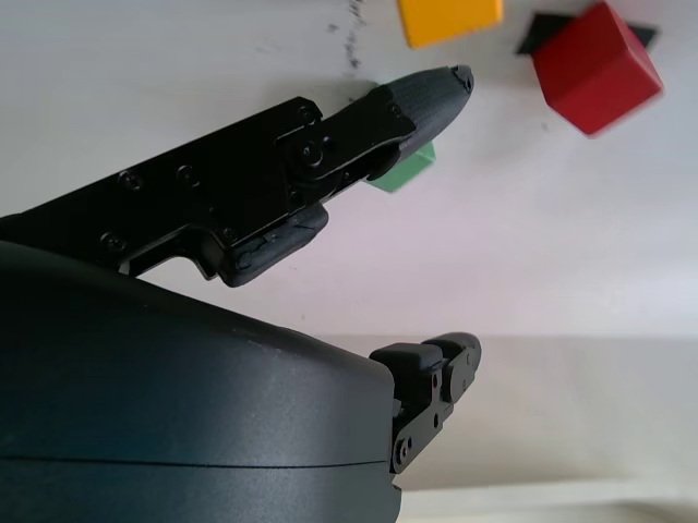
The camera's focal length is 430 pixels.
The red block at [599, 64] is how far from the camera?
Its depth is about 23.2cm.
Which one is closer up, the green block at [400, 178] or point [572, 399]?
Should be the green block at [400, 178].
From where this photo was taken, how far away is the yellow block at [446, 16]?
It's 20.1cm away.
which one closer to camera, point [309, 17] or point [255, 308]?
Point [309, 17] sits closer.
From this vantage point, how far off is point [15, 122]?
I'd estimate 30.3cm.
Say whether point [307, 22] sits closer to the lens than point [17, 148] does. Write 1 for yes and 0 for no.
1
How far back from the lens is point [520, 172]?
It's 38.3cm away.
